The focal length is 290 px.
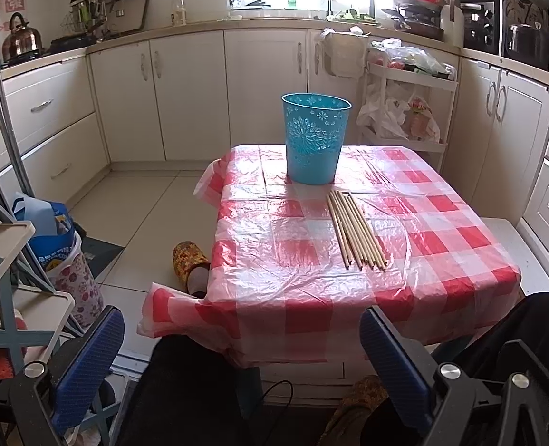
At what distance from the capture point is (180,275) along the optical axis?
0.842m

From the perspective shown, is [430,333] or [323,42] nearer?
[430,333]

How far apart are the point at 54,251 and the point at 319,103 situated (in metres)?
0.725

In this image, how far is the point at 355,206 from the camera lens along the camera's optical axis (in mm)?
514

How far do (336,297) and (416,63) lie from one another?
99.6cm

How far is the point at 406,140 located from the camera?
3.570 feet

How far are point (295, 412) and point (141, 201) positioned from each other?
1152mm

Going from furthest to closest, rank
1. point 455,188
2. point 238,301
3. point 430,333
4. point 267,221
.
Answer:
point 455,188, point 267,221, point 430,333, point 238,301

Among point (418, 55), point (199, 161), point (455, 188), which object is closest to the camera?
point (418, 55)

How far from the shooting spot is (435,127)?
109.8cm

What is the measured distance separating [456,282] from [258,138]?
121.7 centimetres

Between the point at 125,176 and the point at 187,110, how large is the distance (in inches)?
21.69

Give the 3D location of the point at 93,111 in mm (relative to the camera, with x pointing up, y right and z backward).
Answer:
(626, -975, -1297)

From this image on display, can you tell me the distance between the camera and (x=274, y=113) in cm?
132.8

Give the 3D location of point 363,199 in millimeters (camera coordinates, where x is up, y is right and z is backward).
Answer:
(43, 169, -537)

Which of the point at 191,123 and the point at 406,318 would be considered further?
the point at 191,123

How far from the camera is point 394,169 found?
64.9 cm

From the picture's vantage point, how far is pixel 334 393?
0.632m

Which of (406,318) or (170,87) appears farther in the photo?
(170,87)

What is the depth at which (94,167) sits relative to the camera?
54.88 inches

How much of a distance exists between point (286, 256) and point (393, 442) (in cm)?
38.0

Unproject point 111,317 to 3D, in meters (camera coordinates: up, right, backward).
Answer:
(-0.036, -0.060, -0.094)

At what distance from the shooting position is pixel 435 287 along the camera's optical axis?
35.0cm
